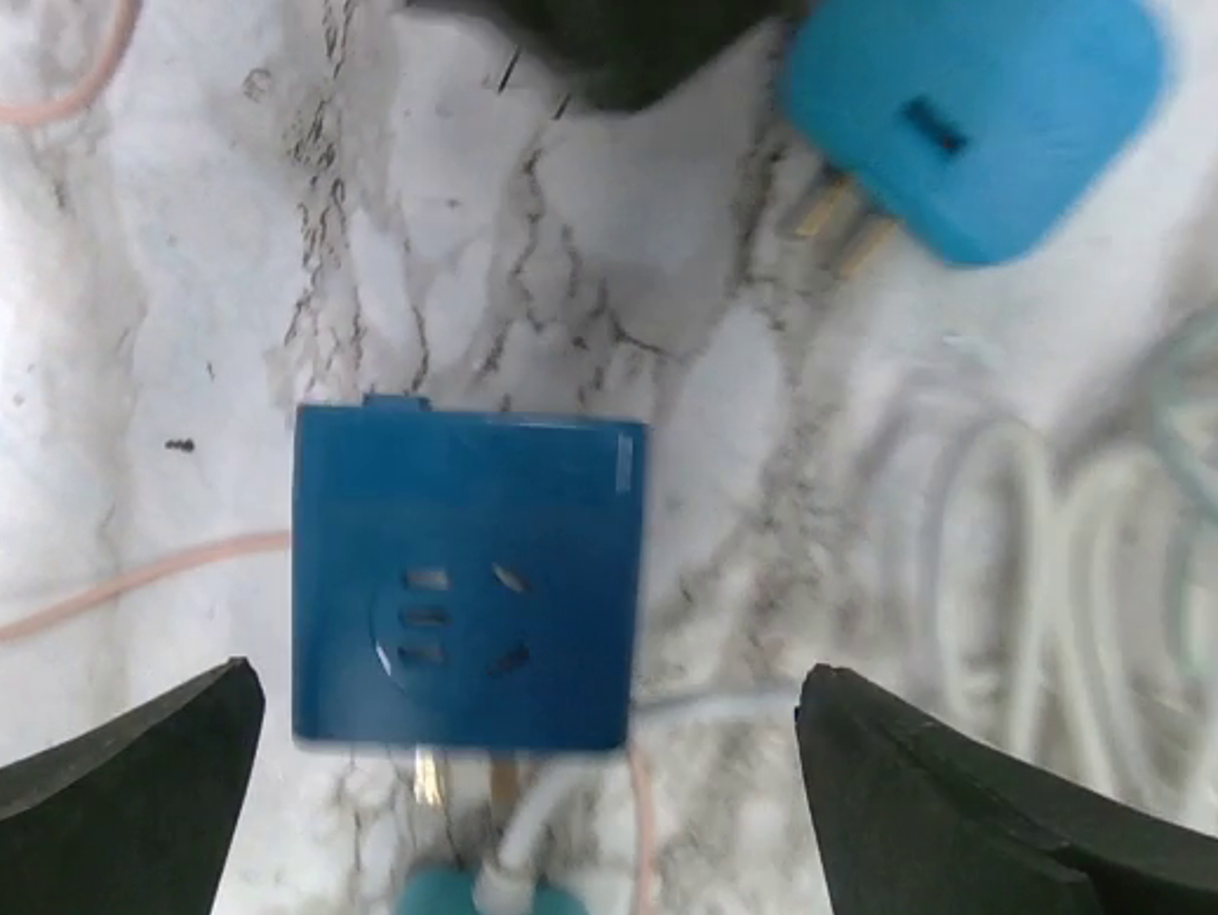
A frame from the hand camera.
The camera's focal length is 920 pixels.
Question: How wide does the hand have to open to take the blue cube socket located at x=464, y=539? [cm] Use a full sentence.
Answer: Width-wise, the blue cube socket located at x=464, y=539 comes in at 5.7 cm.

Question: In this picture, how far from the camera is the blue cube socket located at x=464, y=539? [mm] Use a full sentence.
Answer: The z-distance from the camera to the blue cube socket located at x=464, y=539 is 152 mm.

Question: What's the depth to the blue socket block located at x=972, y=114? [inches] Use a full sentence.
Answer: In camera coordinates, the blue socket block located at x=972, y=114 has a depth of 7.0 in.

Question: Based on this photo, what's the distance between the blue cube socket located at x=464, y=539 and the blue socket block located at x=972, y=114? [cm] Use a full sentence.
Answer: The direct distance between the blue cube socket located at x=464, y=539 and the blue socket block located at x=972, y=114 works out to 13.0 cm.

